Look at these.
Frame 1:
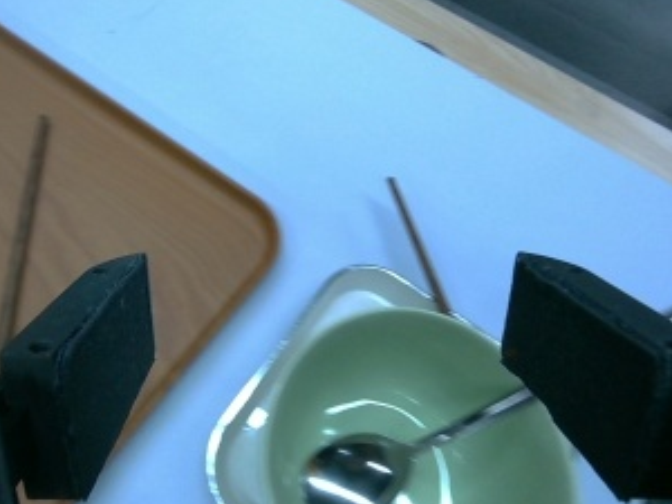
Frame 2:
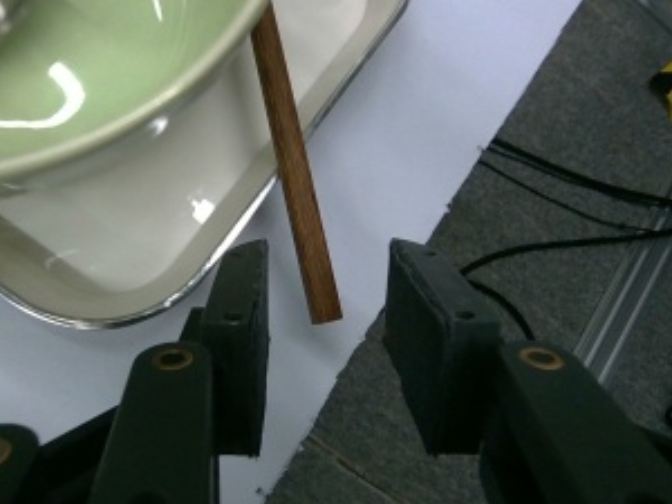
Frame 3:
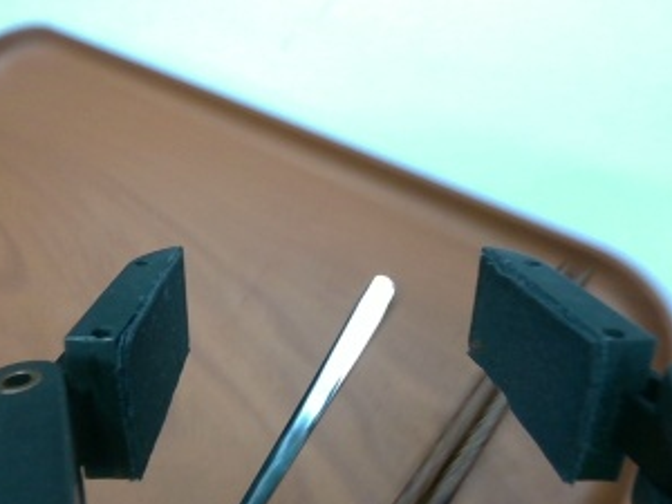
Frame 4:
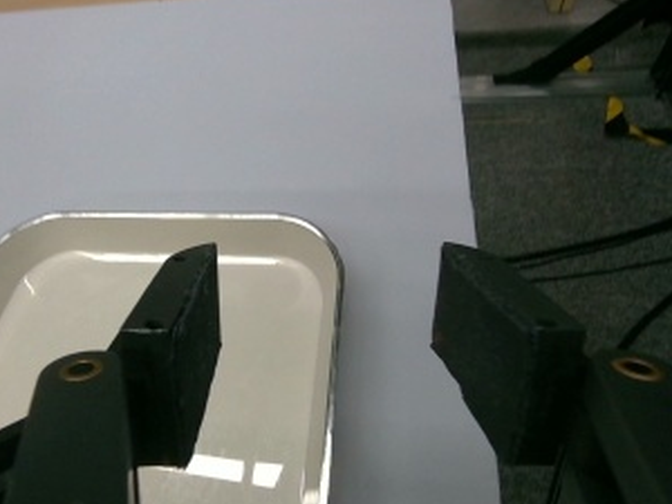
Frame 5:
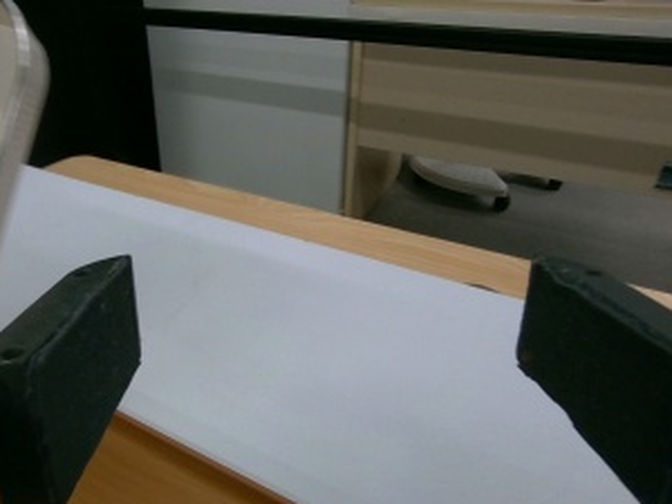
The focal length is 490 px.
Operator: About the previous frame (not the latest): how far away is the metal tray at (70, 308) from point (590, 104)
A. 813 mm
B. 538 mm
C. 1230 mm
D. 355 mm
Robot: C
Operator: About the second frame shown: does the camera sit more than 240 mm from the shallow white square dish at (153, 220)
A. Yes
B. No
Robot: B
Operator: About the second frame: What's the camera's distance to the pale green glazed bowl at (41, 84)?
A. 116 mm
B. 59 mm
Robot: A
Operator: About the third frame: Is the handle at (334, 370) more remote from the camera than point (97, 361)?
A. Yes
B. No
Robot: A
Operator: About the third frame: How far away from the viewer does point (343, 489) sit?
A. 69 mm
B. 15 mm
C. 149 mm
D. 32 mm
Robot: C
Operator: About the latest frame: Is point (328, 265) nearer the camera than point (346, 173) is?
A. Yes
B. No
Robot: A
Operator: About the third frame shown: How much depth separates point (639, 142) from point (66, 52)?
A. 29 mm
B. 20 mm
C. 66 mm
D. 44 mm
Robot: C
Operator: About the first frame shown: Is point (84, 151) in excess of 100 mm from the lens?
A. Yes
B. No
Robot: A
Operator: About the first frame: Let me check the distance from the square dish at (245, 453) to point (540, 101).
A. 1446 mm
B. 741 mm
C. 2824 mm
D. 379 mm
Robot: D
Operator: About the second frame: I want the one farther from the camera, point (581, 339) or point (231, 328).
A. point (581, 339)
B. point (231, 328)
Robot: A
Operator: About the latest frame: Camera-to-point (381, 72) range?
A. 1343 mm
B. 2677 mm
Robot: A
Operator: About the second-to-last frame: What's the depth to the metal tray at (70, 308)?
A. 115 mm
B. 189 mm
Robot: B
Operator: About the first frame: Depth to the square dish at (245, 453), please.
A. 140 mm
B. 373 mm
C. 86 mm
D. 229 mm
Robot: D
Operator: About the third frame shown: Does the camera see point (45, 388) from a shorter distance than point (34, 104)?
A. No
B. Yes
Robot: B
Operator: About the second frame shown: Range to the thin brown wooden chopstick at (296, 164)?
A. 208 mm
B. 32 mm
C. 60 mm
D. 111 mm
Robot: D
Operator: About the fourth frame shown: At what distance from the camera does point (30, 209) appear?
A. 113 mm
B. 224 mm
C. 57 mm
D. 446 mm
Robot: B
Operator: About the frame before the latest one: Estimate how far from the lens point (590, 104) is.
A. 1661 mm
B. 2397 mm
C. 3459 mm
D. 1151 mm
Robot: D
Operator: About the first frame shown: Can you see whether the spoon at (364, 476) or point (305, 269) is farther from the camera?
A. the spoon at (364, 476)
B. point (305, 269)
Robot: B
